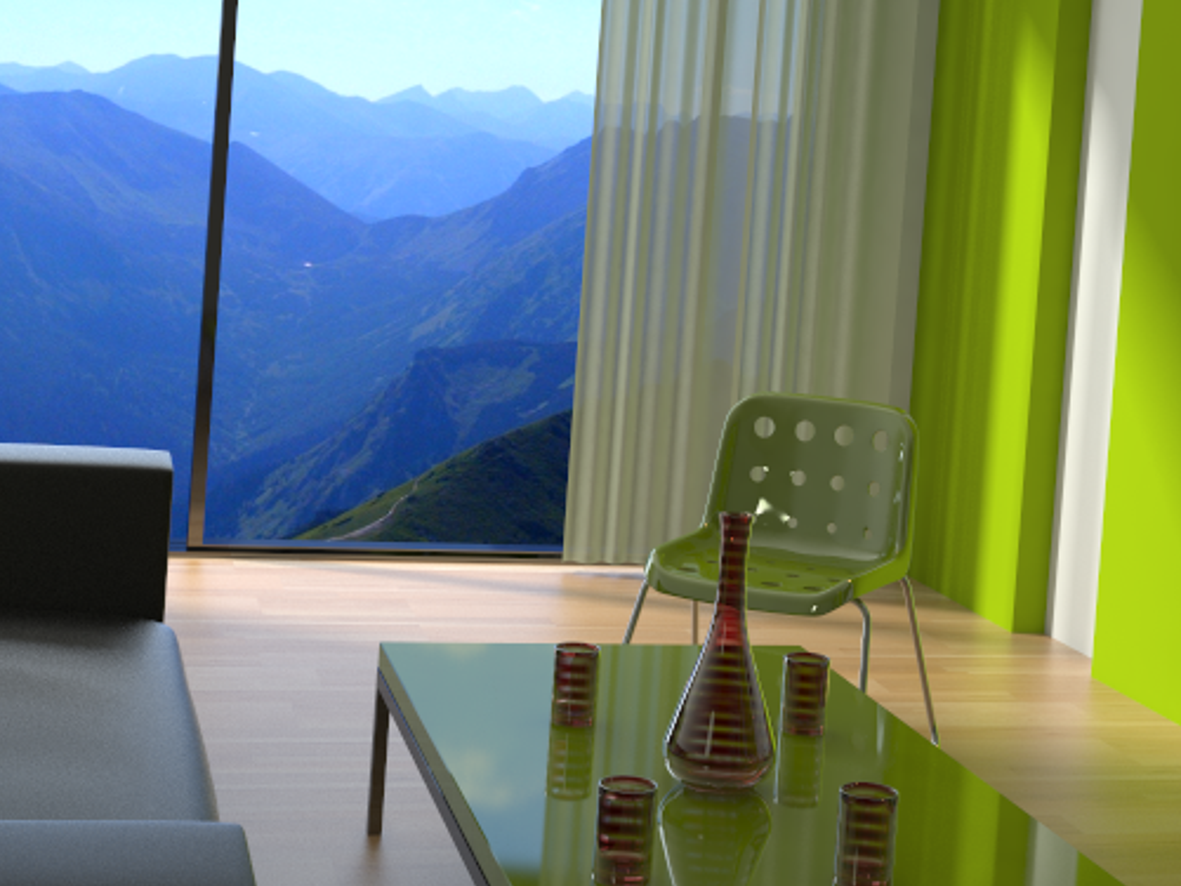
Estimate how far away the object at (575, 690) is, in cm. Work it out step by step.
Endpoints: (576, 641), (571, 728)
True size ~ 13.8 cm
Size in pixels = sqrt((576 - 571)**2 + (728 - 641)**2) = 87 px
Focal length ~ 2090 px
Depth = focal length * true size / size in pixels = 2090 * 13.8 / 87 = 331.5 cm
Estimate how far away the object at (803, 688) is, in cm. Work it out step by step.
Endpoints: (808, 651), (800, 736)
True size ~ 13.8 cm
Size in pixels = sqrt((808 - 800)**2 + (736 - 651)**2) = 85 px
Depth = focal length * true size / size in pixels = 2090 * 13.8 / 85 = 339.3 cm
